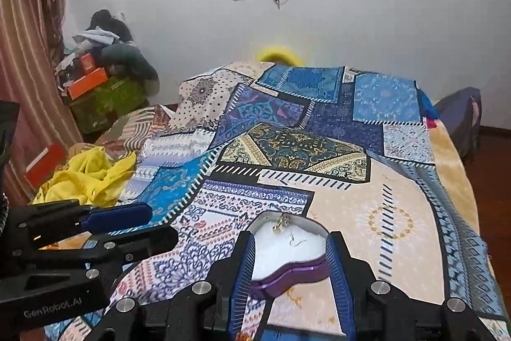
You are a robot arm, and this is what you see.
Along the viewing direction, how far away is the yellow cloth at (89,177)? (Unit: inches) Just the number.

21.7

